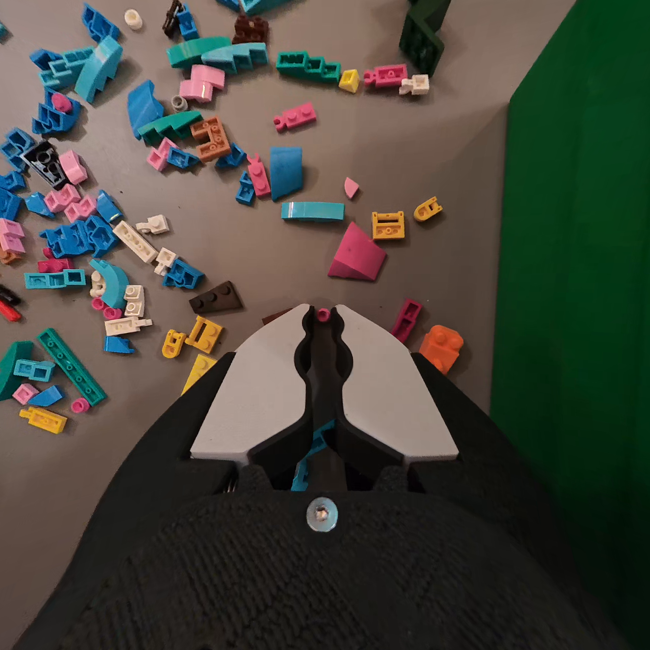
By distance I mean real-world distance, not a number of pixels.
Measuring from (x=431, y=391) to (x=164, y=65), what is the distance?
0.21 metres

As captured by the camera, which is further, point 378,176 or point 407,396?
point 378,176

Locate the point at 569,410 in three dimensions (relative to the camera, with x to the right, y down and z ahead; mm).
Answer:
(82, 29, 92)

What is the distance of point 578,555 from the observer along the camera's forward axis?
8.5cm

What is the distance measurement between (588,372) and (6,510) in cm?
27.9

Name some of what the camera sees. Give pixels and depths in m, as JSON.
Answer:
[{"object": "grey table", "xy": [439, 147], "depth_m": 0.146}, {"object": "small magenta round stud", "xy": [322, 314], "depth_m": 0.147}, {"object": "long teal plate", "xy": [72, 366], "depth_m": 0.146}]

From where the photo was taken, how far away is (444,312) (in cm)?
14.7

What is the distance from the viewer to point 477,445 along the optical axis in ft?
0.22

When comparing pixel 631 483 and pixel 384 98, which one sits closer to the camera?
pixel 631 483

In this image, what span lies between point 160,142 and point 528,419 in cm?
22.4

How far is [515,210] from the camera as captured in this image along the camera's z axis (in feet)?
0.43

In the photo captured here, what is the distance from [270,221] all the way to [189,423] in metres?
0.11

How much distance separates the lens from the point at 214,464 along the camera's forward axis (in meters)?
0.06

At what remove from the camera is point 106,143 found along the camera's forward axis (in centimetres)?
14.7

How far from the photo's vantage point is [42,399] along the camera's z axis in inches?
5.69

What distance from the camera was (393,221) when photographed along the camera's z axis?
0.15 meters

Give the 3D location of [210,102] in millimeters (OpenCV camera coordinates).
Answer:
(-61, -119, 146)

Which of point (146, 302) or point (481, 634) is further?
point (146, 302)
